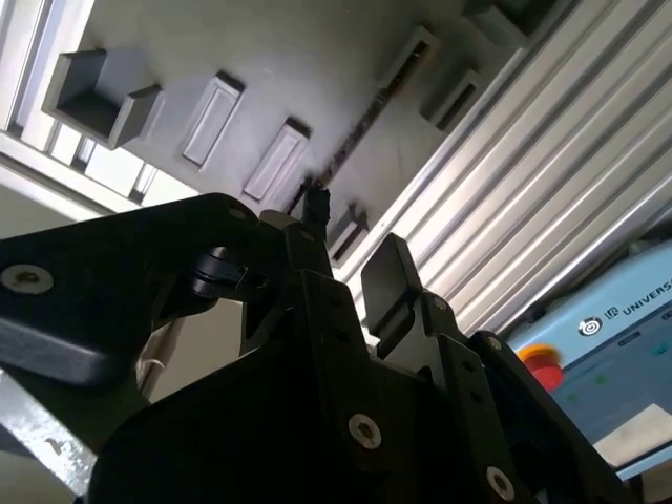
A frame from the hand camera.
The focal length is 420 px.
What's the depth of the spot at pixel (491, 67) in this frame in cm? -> 24.3
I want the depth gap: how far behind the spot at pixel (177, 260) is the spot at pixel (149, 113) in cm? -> 15.9
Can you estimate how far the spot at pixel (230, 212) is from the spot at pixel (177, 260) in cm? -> 2.3
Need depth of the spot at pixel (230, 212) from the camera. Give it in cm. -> 10.7
